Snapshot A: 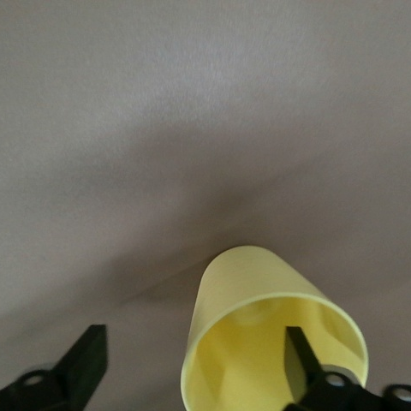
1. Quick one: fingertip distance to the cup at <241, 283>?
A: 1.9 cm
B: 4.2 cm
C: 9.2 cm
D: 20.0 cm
B
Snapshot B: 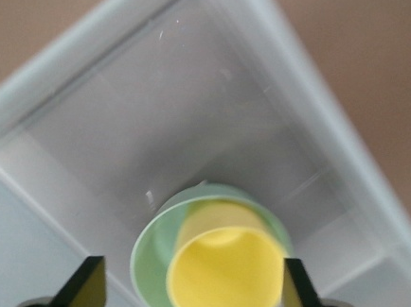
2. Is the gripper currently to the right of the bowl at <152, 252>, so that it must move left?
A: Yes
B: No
A
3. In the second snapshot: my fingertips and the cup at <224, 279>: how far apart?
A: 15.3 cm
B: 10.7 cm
B
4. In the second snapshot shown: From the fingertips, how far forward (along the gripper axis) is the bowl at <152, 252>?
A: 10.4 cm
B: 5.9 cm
A
